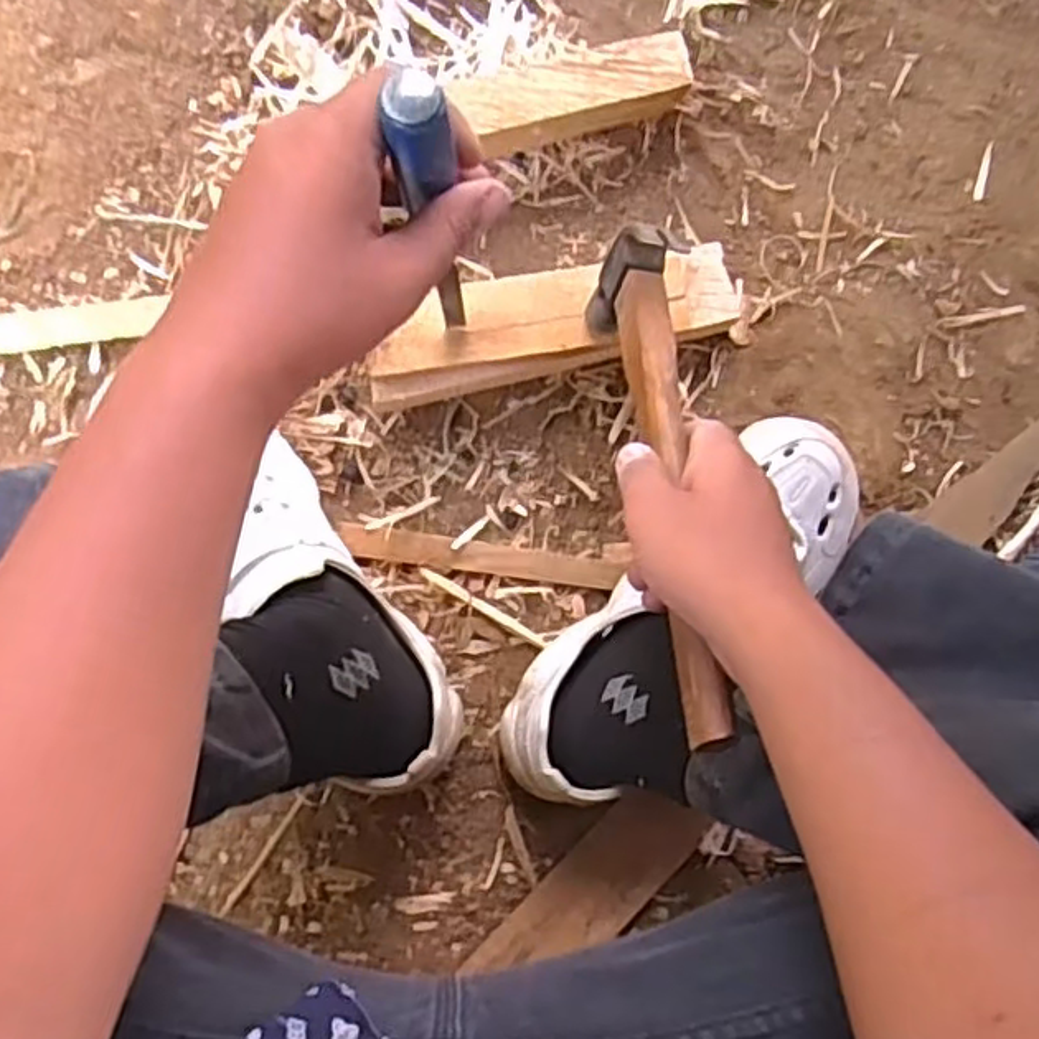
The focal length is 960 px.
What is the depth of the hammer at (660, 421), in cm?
47.1
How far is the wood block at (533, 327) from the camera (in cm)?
58.6
